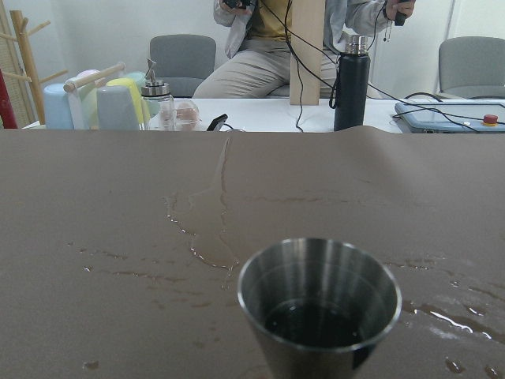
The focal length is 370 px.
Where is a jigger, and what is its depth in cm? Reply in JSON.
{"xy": [319, 302], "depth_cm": 13.0}
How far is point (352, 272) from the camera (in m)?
0.124
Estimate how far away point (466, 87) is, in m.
1.972
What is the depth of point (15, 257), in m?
0.313
